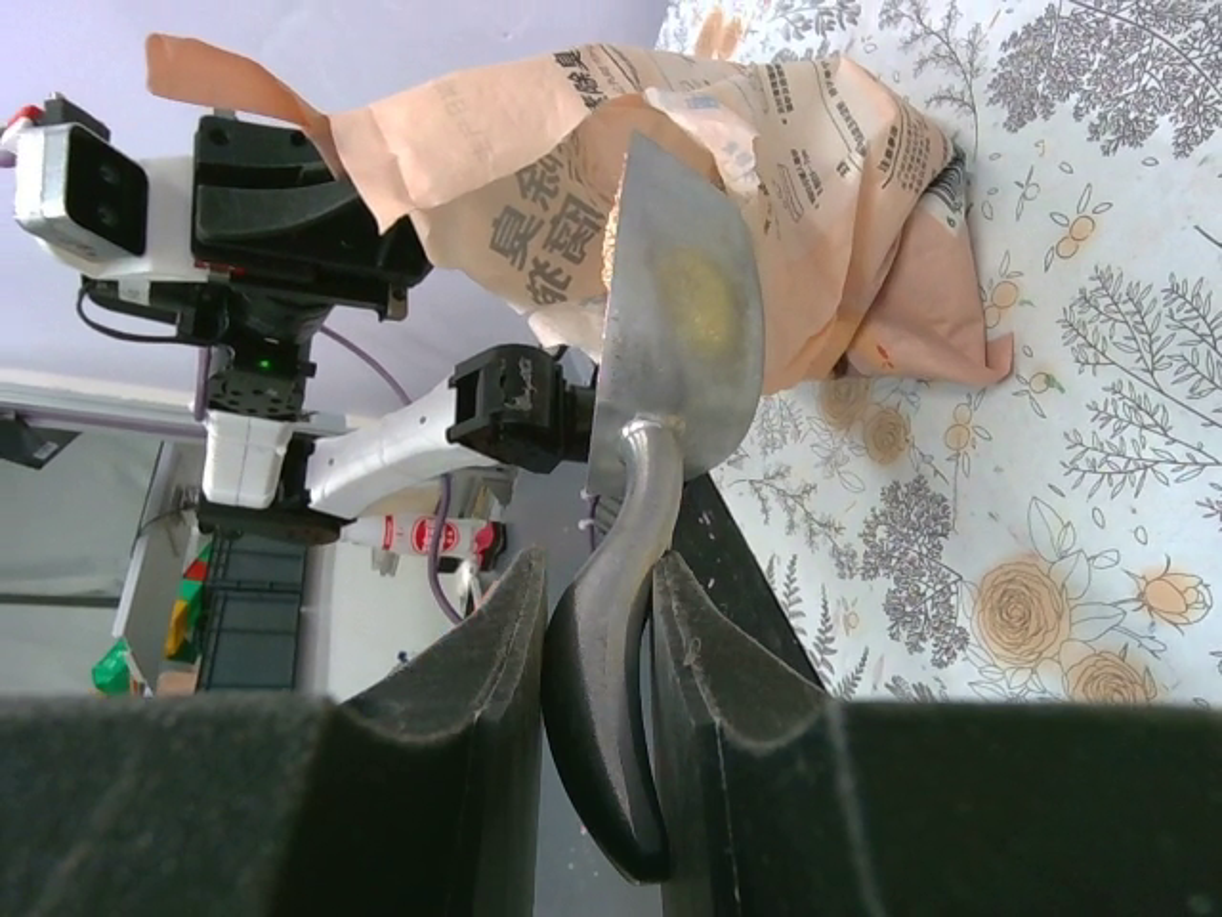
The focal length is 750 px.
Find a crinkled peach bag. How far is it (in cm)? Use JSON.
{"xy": [499, 157], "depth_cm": 25.9}
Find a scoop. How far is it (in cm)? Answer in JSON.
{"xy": [680, 377], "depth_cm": 16.9}
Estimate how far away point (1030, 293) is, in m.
0.295
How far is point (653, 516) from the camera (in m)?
0.145
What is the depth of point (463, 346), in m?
0.896
